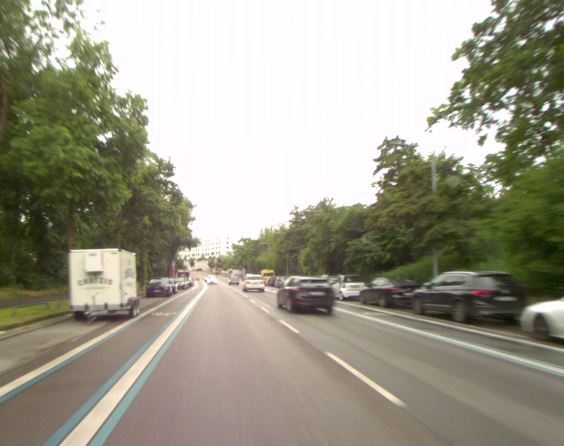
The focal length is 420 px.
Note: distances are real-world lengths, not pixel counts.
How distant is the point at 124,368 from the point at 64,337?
4.91 metres

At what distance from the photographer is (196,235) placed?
6395 centimetres

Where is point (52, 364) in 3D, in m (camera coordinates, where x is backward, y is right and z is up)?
(-7.45, -4.56, -2.77)

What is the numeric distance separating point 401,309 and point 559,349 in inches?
399

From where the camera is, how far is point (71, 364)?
7339mm

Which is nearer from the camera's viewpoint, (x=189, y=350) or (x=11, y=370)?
(x=11, y=370)

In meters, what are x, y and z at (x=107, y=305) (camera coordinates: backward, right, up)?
(-13.43, -6.03, -2.80)

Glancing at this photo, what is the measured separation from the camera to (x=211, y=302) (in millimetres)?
23118

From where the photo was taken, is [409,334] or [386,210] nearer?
[409,334]

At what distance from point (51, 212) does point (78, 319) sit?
1427cm

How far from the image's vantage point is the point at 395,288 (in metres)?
19.9

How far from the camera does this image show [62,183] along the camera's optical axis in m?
17.9

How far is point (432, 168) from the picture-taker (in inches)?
957

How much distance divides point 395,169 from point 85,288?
98.2 ft

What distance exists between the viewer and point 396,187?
112 ft

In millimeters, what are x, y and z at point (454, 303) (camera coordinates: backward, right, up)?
(-14547, 5408, -2708)

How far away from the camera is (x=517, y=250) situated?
16.4m

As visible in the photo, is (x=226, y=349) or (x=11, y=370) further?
(x=226, y=349)

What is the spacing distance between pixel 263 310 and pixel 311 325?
531 centimetres

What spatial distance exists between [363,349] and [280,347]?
5.70ft

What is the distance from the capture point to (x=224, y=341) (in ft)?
32.8

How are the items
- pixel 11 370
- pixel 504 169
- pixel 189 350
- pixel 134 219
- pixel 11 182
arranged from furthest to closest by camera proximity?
1. pixel 504 169
2. pixel 134 219
3. pixel 11 182
4. pixel 189 350
5. pixel 11 370

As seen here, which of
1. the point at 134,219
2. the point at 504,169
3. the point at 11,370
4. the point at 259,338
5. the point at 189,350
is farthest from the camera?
the point at 504,169
